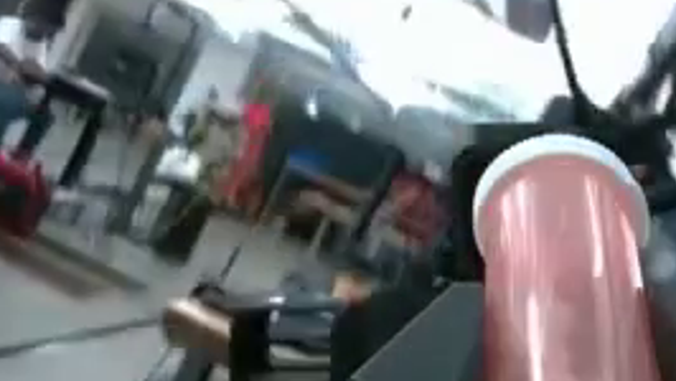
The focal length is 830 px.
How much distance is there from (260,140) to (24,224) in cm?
152.9

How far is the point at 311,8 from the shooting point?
232.78 inches

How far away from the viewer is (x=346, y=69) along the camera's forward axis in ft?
19.130

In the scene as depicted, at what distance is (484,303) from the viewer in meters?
0.098

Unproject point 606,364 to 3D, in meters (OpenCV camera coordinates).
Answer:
(0.028, 0.018, 0.083)

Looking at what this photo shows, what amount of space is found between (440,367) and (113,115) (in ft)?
19.928

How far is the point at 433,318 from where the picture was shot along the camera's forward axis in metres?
0.091

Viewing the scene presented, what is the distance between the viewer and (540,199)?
0.109 metres

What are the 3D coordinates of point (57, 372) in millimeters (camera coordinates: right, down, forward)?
(-1124, 747, 3659)

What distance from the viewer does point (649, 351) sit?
88 mm

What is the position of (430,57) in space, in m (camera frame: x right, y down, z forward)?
(0.655, -0.926, 5.709)

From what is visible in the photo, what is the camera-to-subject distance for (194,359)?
5.961ft

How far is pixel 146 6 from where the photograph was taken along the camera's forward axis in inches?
234.88

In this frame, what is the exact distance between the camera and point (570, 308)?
0.090 meters

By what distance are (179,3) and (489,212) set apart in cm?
607.7

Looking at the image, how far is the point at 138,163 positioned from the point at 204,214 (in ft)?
1.845
